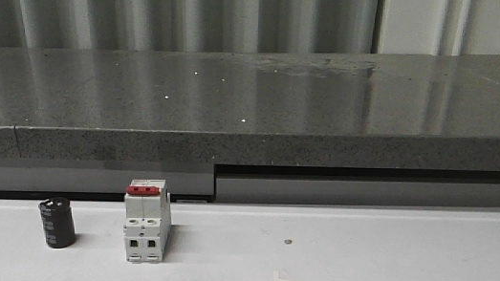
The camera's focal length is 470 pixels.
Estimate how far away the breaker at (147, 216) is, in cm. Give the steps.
Real size ≈ 8.1 cm
Endpoints: (147, 180), (147, 261)
Size in pixels = 261 - 180 = 81 px
Depth = focal length · real size / size in pixels = 470 · 8.1 / 81 = 47.0 cm
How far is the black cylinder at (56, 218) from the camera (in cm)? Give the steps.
Real size ≈ 5.2 cm
Endpoints: (53, 197), (62, 246)
Size in pixels = √((62 - 53)² + (246 - 197)²) = 50 px
Depth = focal length · real size / size in pixels = 470 · 5.2 / 50 = 48.9 cm
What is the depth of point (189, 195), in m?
0.587
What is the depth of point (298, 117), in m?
0.587
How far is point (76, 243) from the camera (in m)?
0.505
